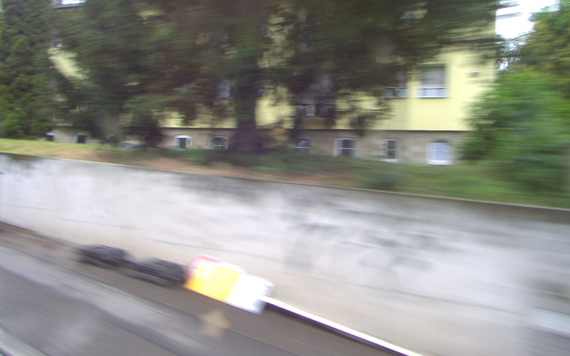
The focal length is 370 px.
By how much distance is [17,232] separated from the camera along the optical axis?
741 centimetres

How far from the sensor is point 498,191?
496cm

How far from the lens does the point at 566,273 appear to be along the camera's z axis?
9.60 ft

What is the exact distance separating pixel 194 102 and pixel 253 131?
3.17m

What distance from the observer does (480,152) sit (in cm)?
987

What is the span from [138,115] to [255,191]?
8.94ft

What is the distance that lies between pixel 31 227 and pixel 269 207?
5.80 m

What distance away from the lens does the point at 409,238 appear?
3637 millimetres

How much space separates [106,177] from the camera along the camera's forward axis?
6.32m

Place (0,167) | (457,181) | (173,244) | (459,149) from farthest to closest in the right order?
1. (459,149)
2. (0,167)
3. (457,181)
4. (173,244)

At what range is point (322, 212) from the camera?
417 centimetres

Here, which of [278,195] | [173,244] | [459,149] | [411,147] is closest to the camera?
[278,195]

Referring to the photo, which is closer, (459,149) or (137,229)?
(137,229)

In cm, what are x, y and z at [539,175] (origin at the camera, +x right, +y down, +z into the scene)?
(376, -2, 539)

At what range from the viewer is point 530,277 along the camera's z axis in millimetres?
3054

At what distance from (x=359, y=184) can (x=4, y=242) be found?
244 inches

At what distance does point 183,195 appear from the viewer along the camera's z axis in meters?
5.35

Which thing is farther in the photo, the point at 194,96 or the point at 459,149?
the point at 459,149

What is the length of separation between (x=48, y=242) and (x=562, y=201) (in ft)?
27.4

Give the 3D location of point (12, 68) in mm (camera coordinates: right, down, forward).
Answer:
(-12540, -4829, 17291)

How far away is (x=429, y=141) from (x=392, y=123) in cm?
1057

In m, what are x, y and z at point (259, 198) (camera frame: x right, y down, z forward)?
(-0.32, 0.25, 4.65)
